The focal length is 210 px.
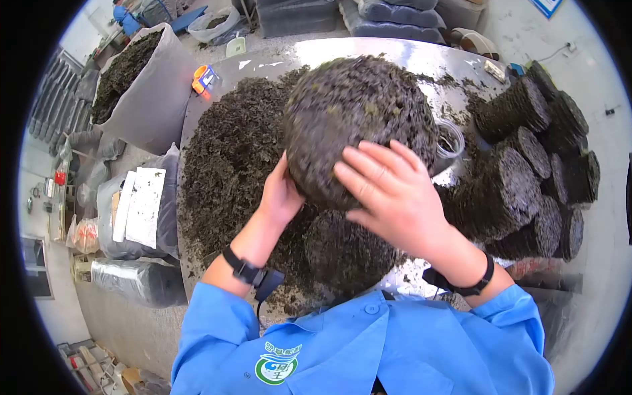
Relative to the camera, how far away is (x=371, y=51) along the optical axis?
0.731 meters

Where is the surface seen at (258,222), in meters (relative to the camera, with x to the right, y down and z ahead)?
(-0.094, 0.041, 0.326)

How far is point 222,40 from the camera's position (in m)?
1.578

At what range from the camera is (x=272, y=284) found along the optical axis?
0.327 m

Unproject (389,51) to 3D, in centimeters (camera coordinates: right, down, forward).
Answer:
(32.9, -68.5, 73.2)

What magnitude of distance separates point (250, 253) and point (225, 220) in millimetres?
387

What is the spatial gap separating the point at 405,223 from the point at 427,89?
2.608 ft

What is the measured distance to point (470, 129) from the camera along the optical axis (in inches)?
25.50

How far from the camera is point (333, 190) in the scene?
228 mm

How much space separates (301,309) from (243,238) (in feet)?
1.404

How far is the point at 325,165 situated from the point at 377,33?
1.510 meters

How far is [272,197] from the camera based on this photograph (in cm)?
33.4

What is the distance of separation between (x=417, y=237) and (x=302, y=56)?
892mm

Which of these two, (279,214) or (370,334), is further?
(279,214)

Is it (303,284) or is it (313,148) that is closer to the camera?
(313,148)

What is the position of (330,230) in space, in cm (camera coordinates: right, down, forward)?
(3.3, 7.5, 46.0)

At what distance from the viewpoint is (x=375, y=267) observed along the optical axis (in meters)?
0.431

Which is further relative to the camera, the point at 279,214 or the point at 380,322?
the point at 279,214

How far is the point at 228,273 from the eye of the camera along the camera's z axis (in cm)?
29.4

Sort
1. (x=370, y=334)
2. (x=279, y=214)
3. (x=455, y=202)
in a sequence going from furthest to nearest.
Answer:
1. (x=455, y=202)
2. (x=279, y=214)
3. (x=370, y=334)

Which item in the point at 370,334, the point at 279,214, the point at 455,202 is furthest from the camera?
the point at 455,202

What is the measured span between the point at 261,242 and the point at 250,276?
2.40 inches

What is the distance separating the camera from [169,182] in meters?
0.689
